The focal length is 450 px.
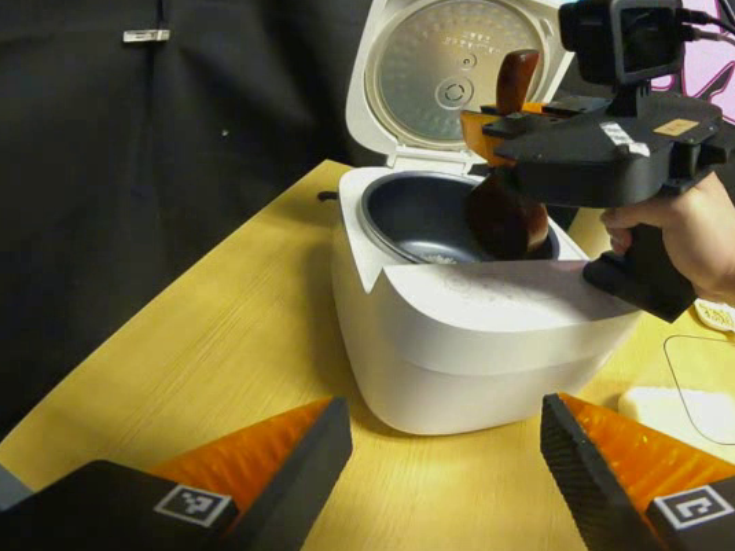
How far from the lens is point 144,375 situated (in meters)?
0.37

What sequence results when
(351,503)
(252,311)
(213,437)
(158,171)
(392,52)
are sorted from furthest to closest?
(158,171) > (252,311) > (392,52) > (213,437) > (351,503)

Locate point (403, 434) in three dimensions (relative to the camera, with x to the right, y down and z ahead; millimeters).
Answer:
(26, 163, 371)

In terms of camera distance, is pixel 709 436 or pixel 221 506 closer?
pixel 221 506

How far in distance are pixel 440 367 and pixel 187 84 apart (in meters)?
0.82

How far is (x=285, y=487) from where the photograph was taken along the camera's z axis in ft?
0.34

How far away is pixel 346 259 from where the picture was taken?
1.223 ft

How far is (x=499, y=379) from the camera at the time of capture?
0.987 ft

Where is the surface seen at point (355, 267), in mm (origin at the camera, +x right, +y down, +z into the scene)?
(-10, -7, 344)

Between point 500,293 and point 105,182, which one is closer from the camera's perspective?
point 500,293

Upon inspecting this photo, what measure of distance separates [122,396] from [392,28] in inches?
18.17

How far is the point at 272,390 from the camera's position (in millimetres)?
393

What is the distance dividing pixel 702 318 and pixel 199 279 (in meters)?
0.73

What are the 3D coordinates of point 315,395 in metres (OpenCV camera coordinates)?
(-0.051, 0.128, 0.398)

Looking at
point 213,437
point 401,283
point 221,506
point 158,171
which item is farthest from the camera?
point 158,171

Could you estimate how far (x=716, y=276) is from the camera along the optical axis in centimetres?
19.1

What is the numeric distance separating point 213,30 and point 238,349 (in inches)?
27.65

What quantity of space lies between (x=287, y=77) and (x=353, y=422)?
2.345 feet

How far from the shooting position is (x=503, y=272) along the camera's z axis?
0.957 feet

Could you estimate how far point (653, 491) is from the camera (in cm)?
8.1

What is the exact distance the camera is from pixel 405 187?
1.540 feet

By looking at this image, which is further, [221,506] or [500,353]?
[500,353]

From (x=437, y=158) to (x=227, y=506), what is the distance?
0.47m
